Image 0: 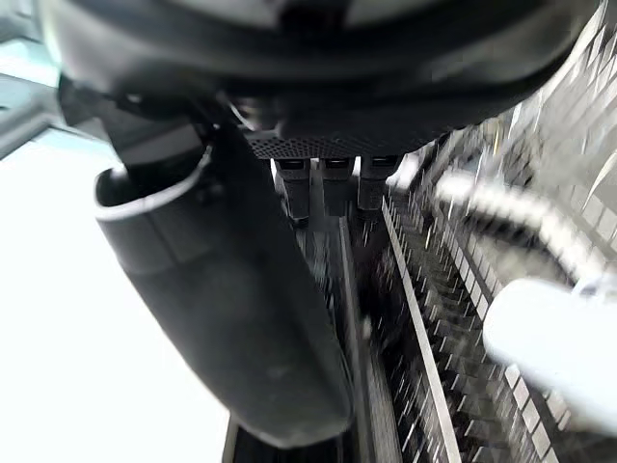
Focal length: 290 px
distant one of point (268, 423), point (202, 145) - Point (268, 423).
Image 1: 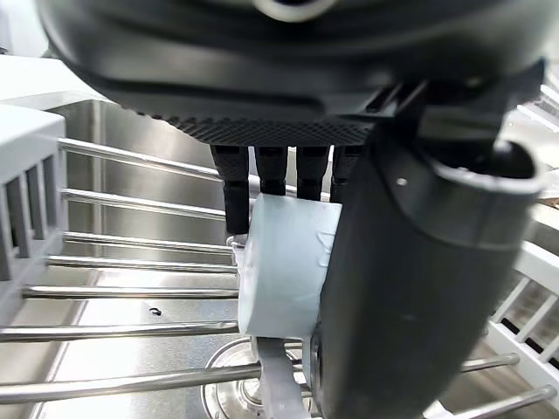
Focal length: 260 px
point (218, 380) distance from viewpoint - 10.1 cm.
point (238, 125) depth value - 6.9 cm.
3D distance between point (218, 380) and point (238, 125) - 9.4 cm.
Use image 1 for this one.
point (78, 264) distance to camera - 16.0 cm.
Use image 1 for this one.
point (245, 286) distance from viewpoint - 10.6 cm.
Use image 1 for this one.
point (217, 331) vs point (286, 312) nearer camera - Point (286, 312).
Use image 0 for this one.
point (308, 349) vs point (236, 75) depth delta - 2.5 cm.
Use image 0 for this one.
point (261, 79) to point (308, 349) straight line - 5.8 cm.
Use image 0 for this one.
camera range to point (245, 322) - 6.0 cm.
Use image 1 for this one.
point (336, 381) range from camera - 6.3 cm.
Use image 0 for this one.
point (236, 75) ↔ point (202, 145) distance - 1.3 cm.
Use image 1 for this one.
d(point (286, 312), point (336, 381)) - 3.6 cm.
